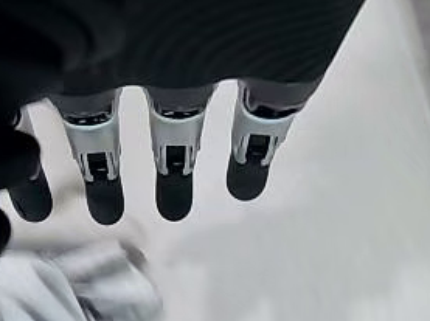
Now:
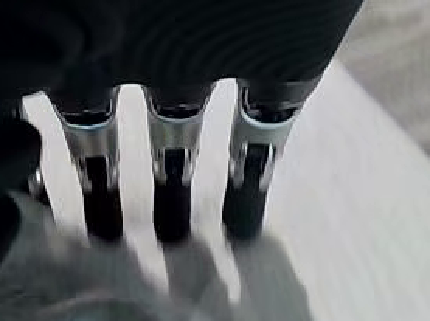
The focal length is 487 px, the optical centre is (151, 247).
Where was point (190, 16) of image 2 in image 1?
on the gripper
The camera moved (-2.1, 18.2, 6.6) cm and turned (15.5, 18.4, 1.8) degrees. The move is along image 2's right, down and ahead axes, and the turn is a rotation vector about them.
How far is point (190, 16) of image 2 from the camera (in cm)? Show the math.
Same point in image 1: it moves with the camera, so can't triangulate
Depth ~ 5.8 cm
